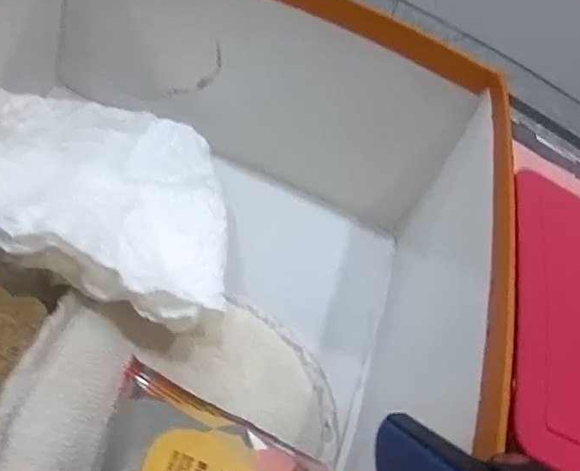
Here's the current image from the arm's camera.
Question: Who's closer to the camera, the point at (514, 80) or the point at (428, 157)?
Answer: The point at (428, 157), by the look of it.

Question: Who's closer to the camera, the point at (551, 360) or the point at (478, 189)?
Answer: The point at (551, 360), by the look of it.

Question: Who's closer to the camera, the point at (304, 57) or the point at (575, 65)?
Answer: The point at (304, 57), by the look of it.

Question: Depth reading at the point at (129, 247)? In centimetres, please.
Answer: Close to 23.4 cm.

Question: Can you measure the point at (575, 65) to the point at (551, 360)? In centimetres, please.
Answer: About 152.7 cm, straight-line.

